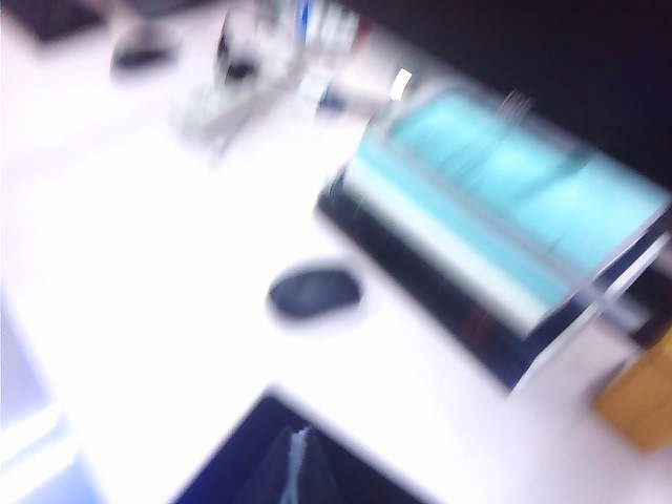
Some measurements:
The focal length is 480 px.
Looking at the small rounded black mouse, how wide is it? 5.0 cm or so.
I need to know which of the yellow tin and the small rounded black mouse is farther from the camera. The more distant is the small rounded black mouse.
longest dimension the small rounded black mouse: Roughly 8.5 cm.
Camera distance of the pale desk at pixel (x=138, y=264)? It's roughly 53.1 cm from the lens.
